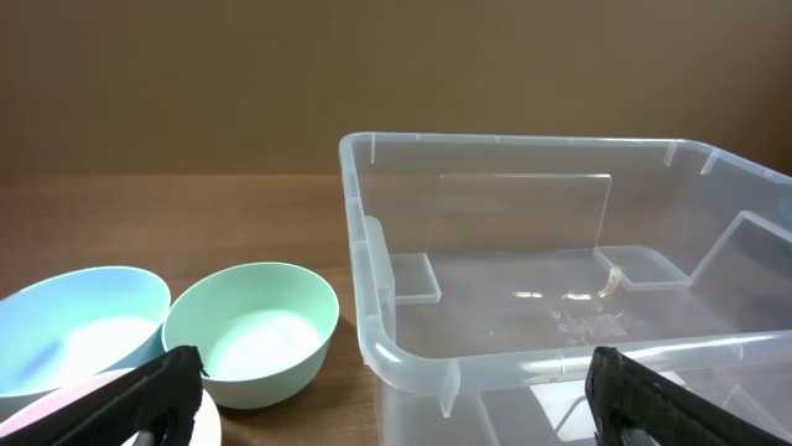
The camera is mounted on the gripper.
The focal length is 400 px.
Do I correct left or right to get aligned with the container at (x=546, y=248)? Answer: right
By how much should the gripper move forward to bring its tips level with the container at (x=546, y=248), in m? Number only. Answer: 0.315
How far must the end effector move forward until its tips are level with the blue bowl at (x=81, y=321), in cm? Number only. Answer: 17.7
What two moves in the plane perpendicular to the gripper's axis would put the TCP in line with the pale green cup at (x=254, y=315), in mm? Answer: left 121, then down 146
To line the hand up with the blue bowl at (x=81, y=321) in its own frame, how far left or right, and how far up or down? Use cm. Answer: left 25.0, then down 13.5
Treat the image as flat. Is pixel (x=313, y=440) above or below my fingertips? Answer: below
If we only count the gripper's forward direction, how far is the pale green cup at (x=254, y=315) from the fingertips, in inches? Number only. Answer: 7.9
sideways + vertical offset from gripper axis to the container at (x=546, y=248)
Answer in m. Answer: right 0.164, then down 0.146
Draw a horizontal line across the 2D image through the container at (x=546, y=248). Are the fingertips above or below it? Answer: below
